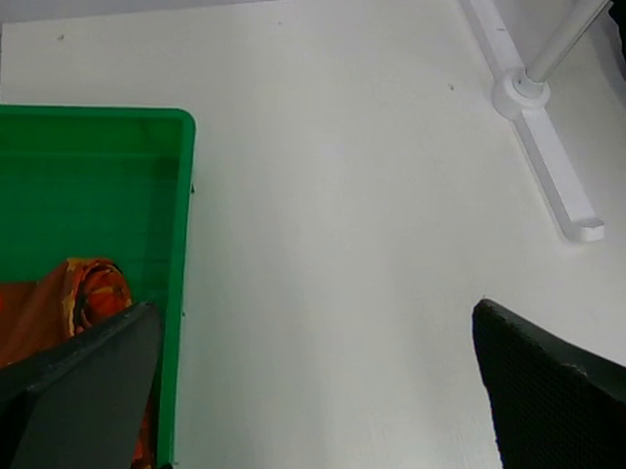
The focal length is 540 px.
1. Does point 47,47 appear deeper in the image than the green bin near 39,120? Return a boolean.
true
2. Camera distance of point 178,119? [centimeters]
approximately 49.8 cm
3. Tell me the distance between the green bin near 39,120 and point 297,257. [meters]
approximately 0.270 m
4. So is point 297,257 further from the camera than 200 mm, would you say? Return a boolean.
true
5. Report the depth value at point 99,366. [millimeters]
approximately 110 mm
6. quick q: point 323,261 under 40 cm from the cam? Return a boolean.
false
